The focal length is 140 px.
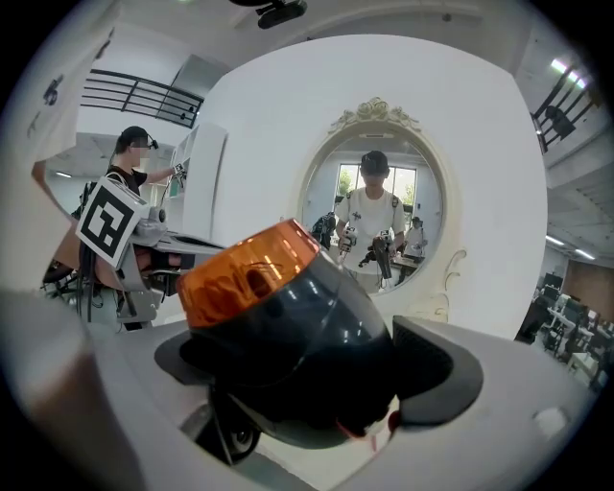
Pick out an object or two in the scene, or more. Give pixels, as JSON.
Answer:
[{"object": "hair dryer", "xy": [287, 330]}]

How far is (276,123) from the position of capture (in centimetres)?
60.5

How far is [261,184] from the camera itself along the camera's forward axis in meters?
0.733

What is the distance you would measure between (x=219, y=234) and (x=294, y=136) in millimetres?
915

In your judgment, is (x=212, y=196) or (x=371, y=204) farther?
(x=212, y=196)

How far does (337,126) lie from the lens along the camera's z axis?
1.343ft

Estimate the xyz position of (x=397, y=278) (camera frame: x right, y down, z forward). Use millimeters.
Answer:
(275, 101, 391)

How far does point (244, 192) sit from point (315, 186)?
0.546 meters

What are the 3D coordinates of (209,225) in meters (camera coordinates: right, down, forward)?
(-0.851, -0.170, 1.123)

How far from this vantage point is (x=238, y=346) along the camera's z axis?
0.236 feet

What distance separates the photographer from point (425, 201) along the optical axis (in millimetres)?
339

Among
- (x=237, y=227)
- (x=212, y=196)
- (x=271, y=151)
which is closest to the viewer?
(x=271, y=151)

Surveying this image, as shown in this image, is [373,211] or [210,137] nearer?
[373,211]

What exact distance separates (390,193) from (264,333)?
473mm

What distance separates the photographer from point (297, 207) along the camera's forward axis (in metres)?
0.515

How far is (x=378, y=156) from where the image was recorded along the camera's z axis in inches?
15.46

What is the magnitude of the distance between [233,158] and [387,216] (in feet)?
3.570

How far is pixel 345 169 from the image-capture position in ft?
1.475
